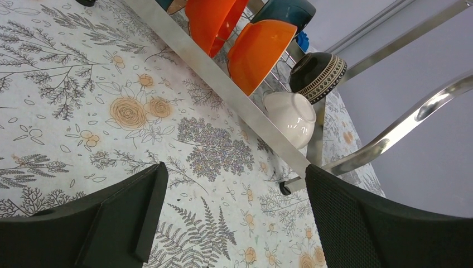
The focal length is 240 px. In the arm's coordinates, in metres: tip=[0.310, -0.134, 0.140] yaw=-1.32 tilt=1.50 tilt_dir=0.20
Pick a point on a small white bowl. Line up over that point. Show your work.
Small white bowl: pixel (291, 113)
Where the gripper would land: (146, 214)
Offset right in the picture ≈ 0.145 m
Offset up in the picture ≈ 0.156 m
Picture right, in the arm's axes = (cos(yaw), sin(yaw)) = (cos(-1.32), sin(-1.32)) = (0.248, -0.969)
Picture up, in the arm's axes = (-sin(yaw), cos(yaw)) = (0.969, 0.248)
Move = offset right × picture right + offset up × picture up = 0.145 × (0.248, -0.969) + 0.156 × (0.969, 0.248) = (0.187, -0.102) m
New position = tip + move = (0.310, -0.134) + (0.187, -0.102) = (0.497, -0.236) m
Distance to move = √(0.187² + (-0.102)²) = 0.213 m
Lined up to begin with (within 0.02 m)? 0.213 ≥ 0.02, so no
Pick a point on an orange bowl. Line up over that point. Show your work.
Orange bowl: pixel (265, 37)
Where the gripper would land: (146, 214)
Offset right in the picture ≈ 0.052 m
Offset up in the picture ≈ 0.197 m
Picture right, in the arm's axes = (cos(yaw), sin(yaw)) = (cos(-1.32), sin(-1.32)) = (0.248, -0.969)
Picture up, in the arm's axes = (-sin(yaw), cos(yaw)) = (0.969, 0.248)
Move = offset right × picture right + offset up × picture up = 0.052 × (0.248, -0.969) + 0.197 × (0.969, 0.248) = (0.204, -0.002) m
New position = tip + move = (0.310, -0.134) + (0.204, -0.002) = (0.514, -0.136) m
Distance to move = √(0.204² + (-0.002)²) = 0.204 m
Lined up to begin with (within 0.02 m)? 0.204 ≥ 0.02, so no
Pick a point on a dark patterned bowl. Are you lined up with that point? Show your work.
Dark patterned bowl: pixel (317, 72)
Where the gripper would land: (146, 214)
Offset right in the picture ≈ 0.197 m
Offset up in the picture ≈ 0.255 m
Picture right, in the arm's axes = (cos(yaw), sin(yaw)) = (cos(-1.32), sin(-1.32)) = (0.248, -0.969)
Picture up, in the arm's axes = (-sin(yaw), cos(yaw)) = (0.969, 0.248)
Move = offset right × picture right + offset up × picture up = 0.197 × (0.248, -0.969) + 0.255 × (0.969, 0.248) = (0.296, -0.128) m
New position = tip + move = (0.310, -0.134) + (0.296, -0.128) = (0.606, -0.262) m
Distance to move = √(0.296² + (-0.128)²) = 0.322 m
Lined up (within 0.02 m)? 0.322 ≥ 0.02, so no
